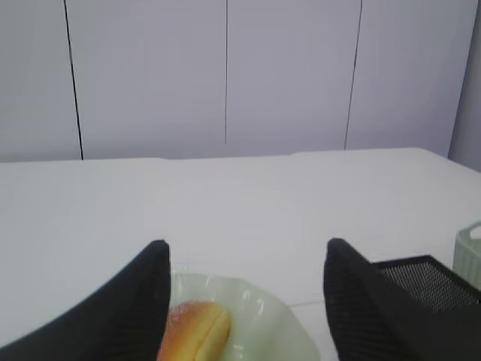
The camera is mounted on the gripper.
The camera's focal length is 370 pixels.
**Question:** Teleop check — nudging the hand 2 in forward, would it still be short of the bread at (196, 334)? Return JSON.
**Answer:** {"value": true}

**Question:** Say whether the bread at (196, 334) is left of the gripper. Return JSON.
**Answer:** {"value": true}

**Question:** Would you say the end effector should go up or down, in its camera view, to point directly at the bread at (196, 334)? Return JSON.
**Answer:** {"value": "down"}

